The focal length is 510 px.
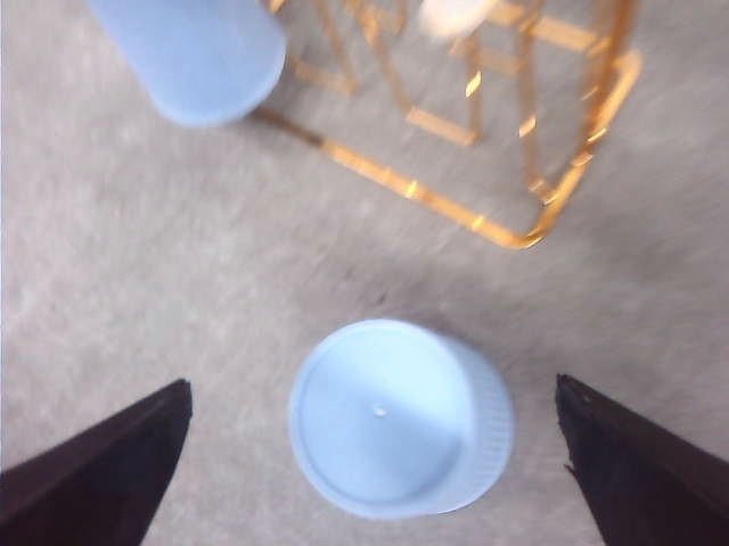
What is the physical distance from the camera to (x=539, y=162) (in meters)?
0.278

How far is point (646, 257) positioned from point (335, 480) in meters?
0.189

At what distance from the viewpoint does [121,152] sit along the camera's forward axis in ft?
1.123

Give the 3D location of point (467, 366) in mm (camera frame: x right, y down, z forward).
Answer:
(30, 30, 164)

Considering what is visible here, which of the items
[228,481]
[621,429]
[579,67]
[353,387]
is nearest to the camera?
[621,429]

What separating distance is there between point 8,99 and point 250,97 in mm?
233

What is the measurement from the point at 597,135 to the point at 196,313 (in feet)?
0.787

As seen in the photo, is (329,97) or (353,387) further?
(329,97)

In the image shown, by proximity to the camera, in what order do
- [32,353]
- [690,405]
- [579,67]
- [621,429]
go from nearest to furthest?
[621,429] < [690,405] < [579,67] < [32,353]

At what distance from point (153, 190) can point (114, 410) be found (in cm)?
13.5

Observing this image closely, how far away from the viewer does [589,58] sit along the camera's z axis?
0.290 m

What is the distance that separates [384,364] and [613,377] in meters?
0.137

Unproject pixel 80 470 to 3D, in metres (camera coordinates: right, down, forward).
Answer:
(-0.045, 0.031, 0.079)

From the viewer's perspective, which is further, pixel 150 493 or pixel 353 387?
pixel 353 387

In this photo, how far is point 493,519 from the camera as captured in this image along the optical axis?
234mm

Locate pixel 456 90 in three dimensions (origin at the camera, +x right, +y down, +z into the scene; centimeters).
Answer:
(4.8, -10.6, 30.1)

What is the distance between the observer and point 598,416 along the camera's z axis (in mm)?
99

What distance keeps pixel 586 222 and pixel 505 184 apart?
0.150ft

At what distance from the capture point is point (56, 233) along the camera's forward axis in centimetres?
33.4

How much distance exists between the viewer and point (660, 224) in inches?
10.07

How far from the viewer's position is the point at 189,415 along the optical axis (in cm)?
11.3

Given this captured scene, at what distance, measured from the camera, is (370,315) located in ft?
0.895
